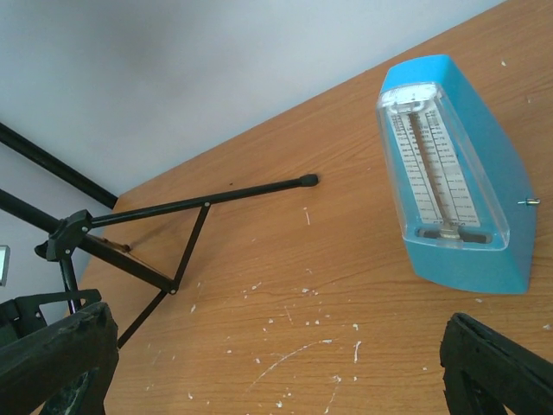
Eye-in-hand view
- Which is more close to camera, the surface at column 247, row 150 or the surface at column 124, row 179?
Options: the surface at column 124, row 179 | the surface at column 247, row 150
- the surface at column 247, row 150
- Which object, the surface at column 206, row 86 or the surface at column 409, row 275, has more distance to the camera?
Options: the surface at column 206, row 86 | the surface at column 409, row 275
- the surface at column 206, row 86
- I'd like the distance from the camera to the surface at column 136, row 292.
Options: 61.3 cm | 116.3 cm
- 61.3 cm
